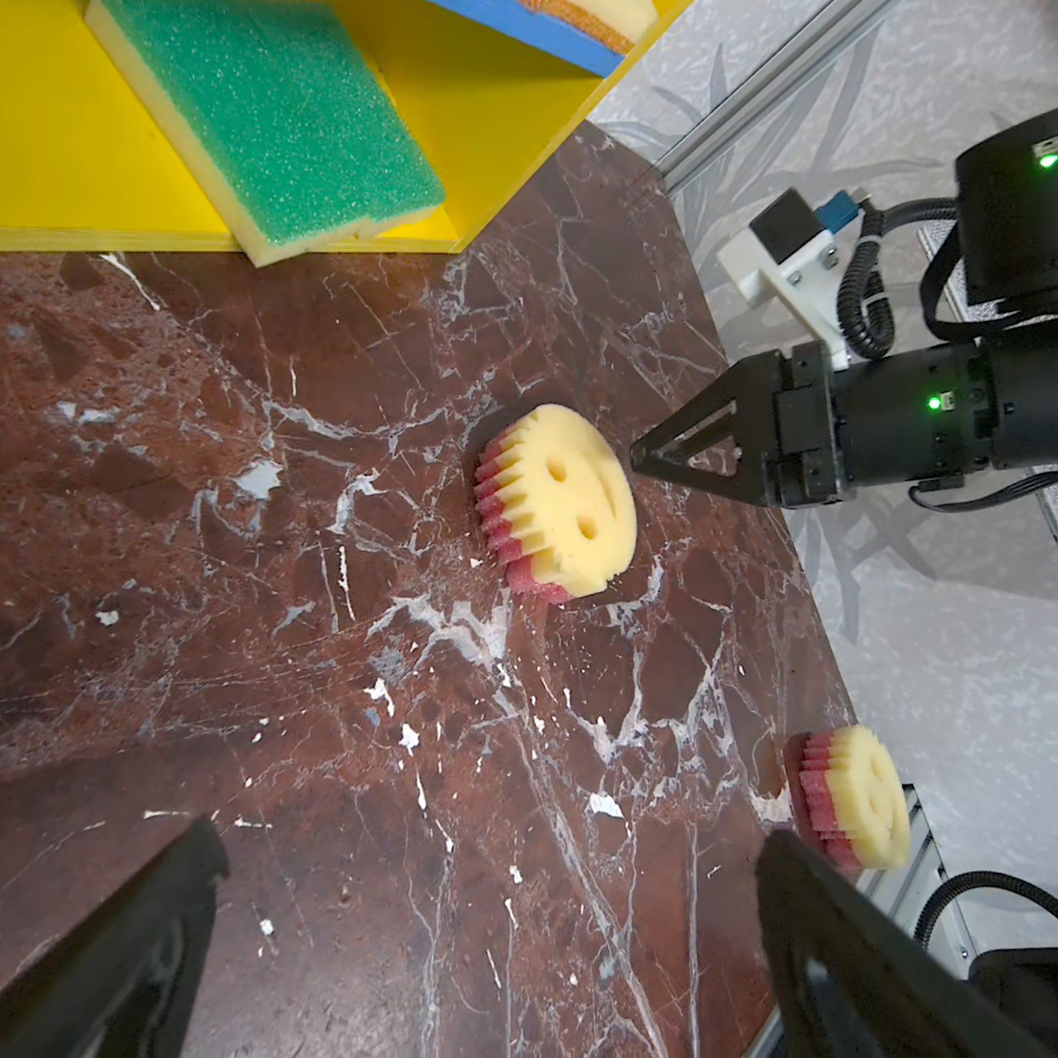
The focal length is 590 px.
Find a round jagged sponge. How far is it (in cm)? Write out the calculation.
Location: (555, 504)
Endpoints: (514, 423), (598, 591)
Size in the image = √((598 - 514)² + (591 - 423)²) = 188 px
True size ≈ 9.9 cm
Distance = focal length × true size / size in the image = 590 × 9.9 / 188 = 31.1 cm
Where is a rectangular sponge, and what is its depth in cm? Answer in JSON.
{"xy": [262, 93], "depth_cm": 28.0}
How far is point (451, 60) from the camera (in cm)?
34.1
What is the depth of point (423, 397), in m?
0.34
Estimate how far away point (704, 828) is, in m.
0.38
